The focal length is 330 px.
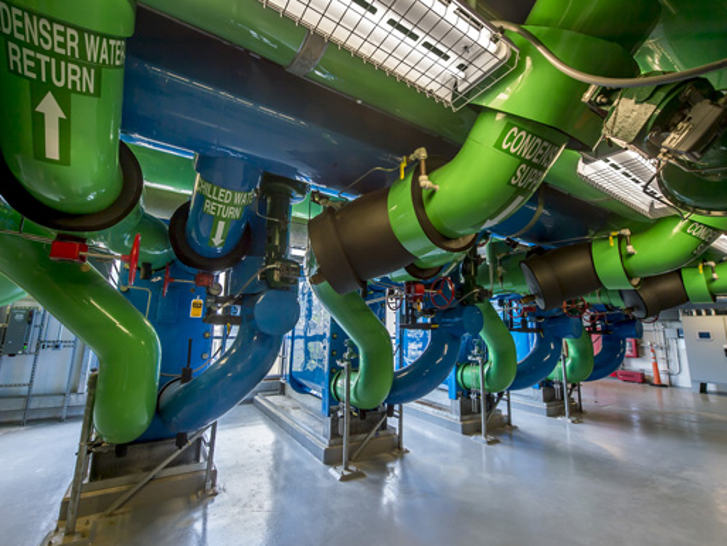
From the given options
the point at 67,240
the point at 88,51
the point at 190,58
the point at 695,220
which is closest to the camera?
the point at 88,51

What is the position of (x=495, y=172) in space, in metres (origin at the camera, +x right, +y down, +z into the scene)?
(0.40, -0.30, 0.98)

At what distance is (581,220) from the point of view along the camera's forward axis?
2.49 metres

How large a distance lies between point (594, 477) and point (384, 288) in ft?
8.77

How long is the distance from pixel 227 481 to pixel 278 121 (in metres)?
2.86

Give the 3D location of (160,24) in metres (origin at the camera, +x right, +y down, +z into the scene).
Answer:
(-0.65, -0.79, 1.03)

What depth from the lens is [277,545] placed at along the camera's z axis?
196 centimetres

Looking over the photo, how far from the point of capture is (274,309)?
1898mm

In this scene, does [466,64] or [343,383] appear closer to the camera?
[466,64]

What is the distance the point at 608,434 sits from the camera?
427 cm

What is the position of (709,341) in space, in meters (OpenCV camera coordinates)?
(7.68, 1.51, 7.26)

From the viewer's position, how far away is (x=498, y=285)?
3.68m

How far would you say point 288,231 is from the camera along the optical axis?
2.02 meters

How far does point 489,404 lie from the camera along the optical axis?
4464 mm

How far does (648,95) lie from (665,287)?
3.03m

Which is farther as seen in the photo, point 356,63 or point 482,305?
point 482,305

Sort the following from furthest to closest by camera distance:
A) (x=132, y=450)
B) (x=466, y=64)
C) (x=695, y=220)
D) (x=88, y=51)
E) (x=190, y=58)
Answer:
(x=132, y=450)
(x=695, y=220)
(x=190, y=58)
(x=466, y=64)
(x=88, y=51)

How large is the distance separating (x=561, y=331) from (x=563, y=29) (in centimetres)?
418

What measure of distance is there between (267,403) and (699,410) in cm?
748

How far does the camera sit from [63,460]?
318 cm

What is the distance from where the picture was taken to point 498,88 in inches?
36.6

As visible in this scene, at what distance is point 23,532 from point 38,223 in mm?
2214
